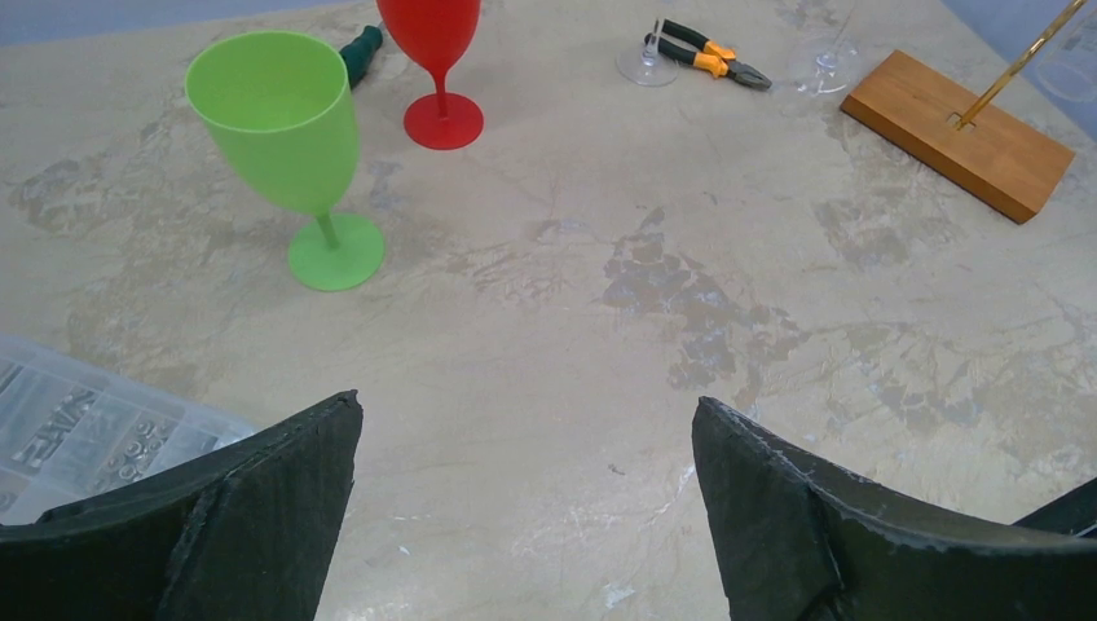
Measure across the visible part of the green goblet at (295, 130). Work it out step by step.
Actual size: about 18.0 cm
Edge pixels: (238, 35), (378, 267)
Size in the image = sqrt((378 - 238)^2 + (267 - 35)^2) = 271 px
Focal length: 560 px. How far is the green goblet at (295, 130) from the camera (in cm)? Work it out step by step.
Distance = focal length * actual size / size in the image = 560 * 18.0 / 271 = 37.2 cm
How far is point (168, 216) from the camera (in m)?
0.445
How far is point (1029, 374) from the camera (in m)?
0.459
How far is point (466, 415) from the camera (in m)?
0.393
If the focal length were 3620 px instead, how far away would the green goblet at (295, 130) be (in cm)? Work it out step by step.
Distance = focal length * actual size / size in the image = 3620 * 18.0 / 271 = 240.4 cm
